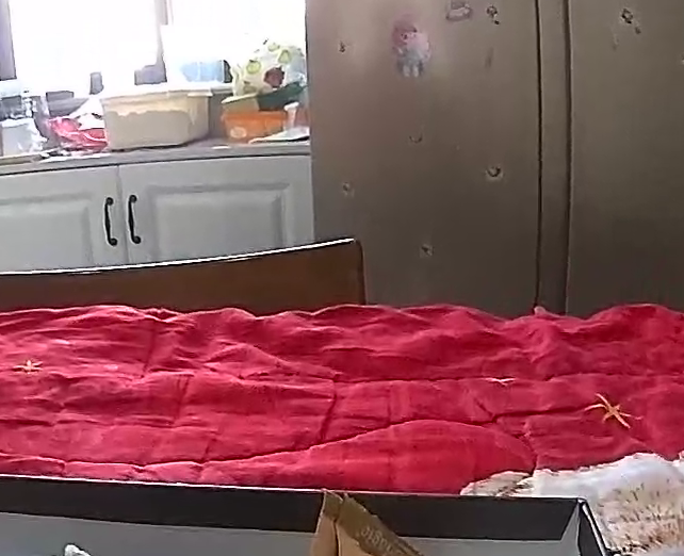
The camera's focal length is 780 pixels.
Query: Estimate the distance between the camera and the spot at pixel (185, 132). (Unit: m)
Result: approx. 1.89 m
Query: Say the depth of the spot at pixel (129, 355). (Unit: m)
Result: approx. 0.49 m
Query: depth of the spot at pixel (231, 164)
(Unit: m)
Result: approx. 1.74 m
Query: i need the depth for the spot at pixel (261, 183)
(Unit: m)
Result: approx. 1.74 m
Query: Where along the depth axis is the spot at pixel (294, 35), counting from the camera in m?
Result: approx. 2.04 m
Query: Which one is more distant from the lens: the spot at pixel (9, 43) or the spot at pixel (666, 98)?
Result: the spot at pixel (9, 43)
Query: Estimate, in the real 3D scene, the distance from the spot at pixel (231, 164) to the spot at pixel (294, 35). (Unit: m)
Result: approx. 0.51 m
